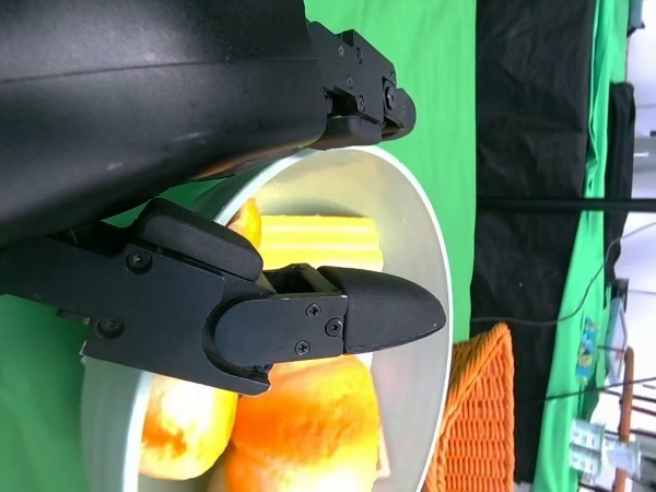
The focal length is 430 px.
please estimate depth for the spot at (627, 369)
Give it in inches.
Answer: It's 41.0 in away.
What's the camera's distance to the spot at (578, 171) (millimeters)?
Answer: Its depth is about 746 mm.
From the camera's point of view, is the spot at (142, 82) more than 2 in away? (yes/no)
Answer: yes
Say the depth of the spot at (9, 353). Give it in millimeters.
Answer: I'd say 156 mm.
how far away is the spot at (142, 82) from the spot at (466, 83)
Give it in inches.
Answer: 19.6 in
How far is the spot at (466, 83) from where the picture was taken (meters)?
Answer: Looks like 0.494 m.
